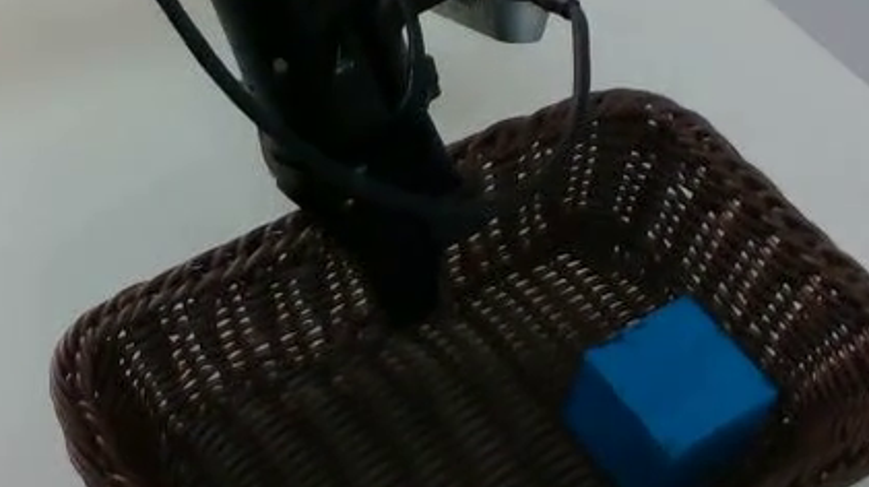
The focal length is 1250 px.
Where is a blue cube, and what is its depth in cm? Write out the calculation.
Location: (669, 403)
Endpoints: (595, 465), (734, 342)
Apparent span = sqrt((734 - 595)^2 + (465 - 342)^2) = 186 px
Actual span ≈ 7.2 cm
Depth = focal length * actual span / apparent span = 1250 * 7.2 / 186 = 48.4 cm
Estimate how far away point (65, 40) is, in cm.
64.9
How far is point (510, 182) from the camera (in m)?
0.544
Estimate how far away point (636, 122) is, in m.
0.553
